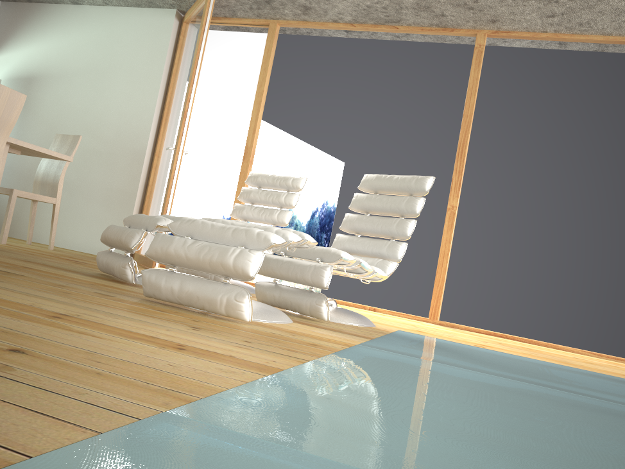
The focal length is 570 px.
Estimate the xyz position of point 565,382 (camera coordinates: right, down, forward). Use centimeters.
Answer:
(105, 61, 237)

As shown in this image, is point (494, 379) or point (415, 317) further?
point (415, 317)

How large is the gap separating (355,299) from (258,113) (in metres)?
1.90

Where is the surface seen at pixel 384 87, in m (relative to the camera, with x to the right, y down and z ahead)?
(0.62, -1.27, 4.88)

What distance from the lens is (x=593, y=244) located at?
4.26 m

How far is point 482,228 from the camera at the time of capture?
451 cm

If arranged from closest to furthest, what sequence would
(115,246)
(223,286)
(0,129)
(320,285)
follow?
1. (223,286)
2. (320,285)
3. (115,246)
4. (0,129)

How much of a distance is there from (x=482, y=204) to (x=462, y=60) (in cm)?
123

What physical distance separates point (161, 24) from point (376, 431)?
17.2ft

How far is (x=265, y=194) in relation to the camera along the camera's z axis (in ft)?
15.1

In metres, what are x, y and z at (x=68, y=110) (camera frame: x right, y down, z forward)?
(-2.44, -1.24, 5.68)

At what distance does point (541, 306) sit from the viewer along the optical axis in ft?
14.2

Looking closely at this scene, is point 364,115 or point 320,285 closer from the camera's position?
point 320,285

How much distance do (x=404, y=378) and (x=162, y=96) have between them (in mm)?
4459

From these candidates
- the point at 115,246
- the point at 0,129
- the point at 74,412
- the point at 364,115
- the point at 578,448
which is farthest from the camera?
the point at 364,115

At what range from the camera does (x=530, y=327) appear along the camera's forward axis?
4.33 metres

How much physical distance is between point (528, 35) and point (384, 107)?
4.20ft

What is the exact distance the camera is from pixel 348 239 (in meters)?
3.64

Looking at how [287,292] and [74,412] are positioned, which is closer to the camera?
[74,412]

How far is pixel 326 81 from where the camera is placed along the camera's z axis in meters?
5.04

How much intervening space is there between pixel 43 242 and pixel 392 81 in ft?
12.0

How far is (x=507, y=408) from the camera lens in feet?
5.10

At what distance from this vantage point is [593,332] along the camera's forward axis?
420 centimetres
